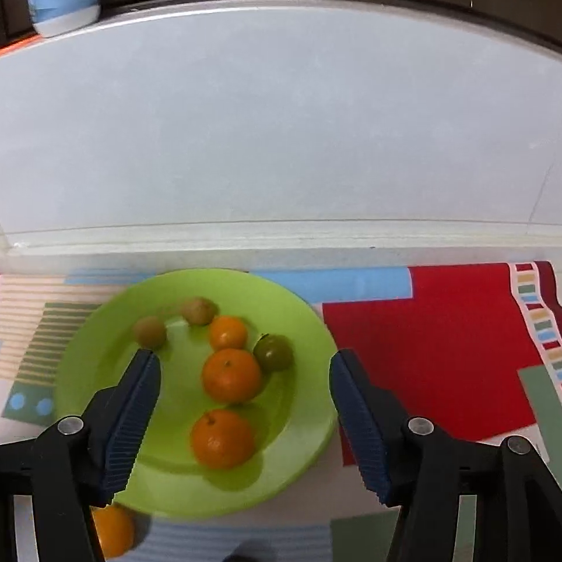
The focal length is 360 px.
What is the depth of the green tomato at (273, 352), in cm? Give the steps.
Actual size ≈ 3.0 cm
Edge pixels: (265, 334), (282, 371)
Size in the image = sqrt((282 - 265)^2 + (371 - 334)^2) = 41 px
Depth = focal length * actual size / size in the image = 360 * 3.0 / 41 = 26.3 cm
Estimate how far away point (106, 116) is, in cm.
25.8
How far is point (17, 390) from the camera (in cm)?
25.2
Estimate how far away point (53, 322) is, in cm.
31.1
